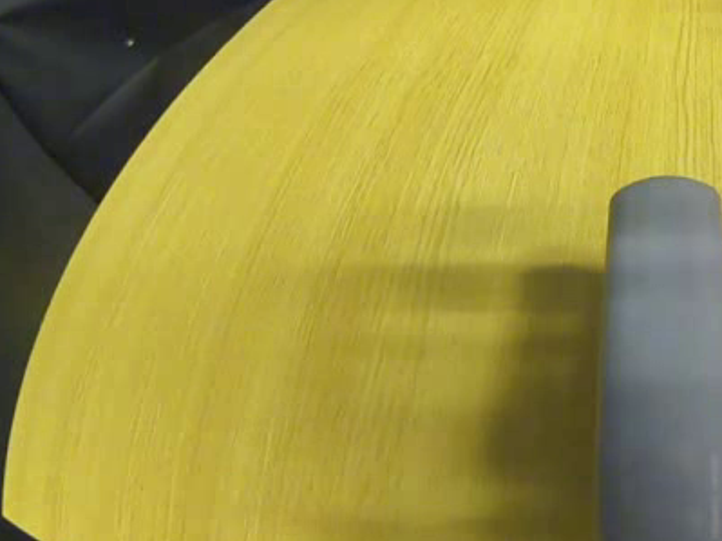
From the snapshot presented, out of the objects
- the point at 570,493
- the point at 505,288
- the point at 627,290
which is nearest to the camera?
the point at 627,290

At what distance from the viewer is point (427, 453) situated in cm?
23.8

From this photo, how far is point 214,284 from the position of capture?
35.8cm

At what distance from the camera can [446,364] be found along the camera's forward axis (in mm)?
258

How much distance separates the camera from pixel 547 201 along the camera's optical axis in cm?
28.7

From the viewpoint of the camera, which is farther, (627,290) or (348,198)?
(348,198)

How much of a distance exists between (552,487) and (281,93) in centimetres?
39.0

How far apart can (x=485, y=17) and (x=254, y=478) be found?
0.39 metres

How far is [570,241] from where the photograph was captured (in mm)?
267

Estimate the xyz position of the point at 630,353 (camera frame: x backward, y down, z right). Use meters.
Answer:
(-0.122, 0.022, 0.062)

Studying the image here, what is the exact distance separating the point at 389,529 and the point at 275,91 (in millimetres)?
380

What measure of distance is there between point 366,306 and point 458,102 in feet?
0.55

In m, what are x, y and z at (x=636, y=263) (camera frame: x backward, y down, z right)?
(-0.136, -0.003, 0.070)

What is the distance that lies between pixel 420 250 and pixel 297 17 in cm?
39.4

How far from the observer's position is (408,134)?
0.36m

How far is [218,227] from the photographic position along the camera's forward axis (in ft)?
1.28

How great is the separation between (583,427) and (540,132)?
196 millimetres

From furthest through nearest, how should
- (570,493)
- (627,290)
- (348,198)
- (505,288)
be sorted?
(348,198), (505,288), (570,493), (627,290)

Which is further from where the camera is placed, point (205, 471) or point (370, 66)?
point (370, 66)

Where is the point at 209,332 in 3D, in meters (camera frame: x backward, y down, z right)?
(-0.338, 0.036, -0.094)

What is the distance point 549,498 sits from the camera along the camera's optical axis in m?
0.20

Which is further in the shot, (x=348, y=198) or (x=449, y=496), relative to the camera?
(x=348, y=198)

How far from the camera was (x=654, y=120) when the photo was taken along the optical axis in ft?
0.96
